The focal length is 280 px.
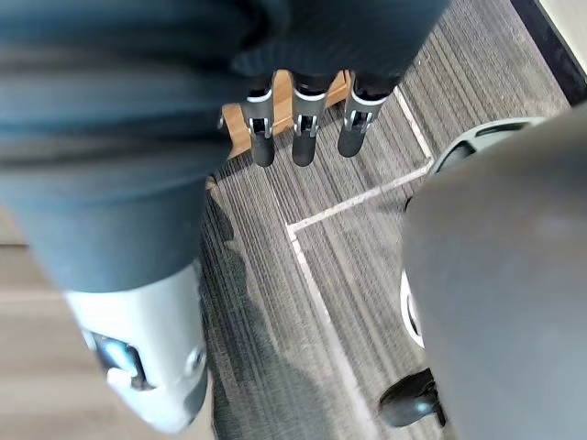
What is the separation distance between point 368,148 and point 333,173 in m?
0.09

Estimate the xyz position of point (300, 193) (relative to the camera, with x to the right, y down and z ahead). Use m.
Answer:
(0.031, -0.081, 0.605)

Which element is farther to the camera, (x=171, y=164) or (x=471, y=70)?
(x=471, y=70)

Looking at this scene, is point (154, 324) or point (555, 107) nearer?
point (154, 324)

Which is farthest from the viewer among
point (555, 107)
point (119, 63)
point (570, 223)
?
point (555, 107)

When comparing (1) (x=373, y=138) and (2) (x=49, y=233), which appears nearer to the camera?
(2) (x=49, y=233)

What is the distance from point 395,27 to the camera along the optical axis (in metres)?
0.06

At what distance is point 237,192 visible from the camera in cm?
63.4

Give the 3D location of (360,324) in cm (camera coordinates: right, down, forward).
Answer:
(15.0, 18.7, 55.5)

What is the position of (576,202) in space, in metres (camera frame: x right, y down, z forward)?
(0.132, -0.013, 0.124)

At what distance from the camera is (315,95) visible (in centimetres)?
13.4

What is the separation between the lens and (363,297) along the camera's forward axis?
55.9 centimetres

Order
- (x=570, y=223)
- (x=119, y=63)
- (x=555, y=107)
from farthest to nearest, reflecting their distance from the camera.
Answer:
(x=555, y=107)
(x=570, y=223)
(x=119, y=63)

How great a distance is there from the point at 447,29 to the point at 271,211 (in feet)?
1.67

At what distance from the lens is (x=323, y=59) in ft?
0.23

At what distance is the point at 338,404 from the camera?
544 mm

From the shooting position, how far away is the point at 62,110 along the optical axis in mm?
45

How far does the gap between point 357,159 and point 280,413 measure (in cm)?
54.9

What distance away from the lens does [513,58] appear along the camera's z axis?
20.12 inches

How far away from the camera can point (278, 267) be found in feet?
1.97

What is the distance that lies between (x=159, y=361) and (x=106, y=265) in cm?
4.0

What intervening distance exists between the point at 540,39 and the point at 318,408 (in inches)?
32.70

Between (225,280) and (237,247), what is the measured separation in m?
0.08
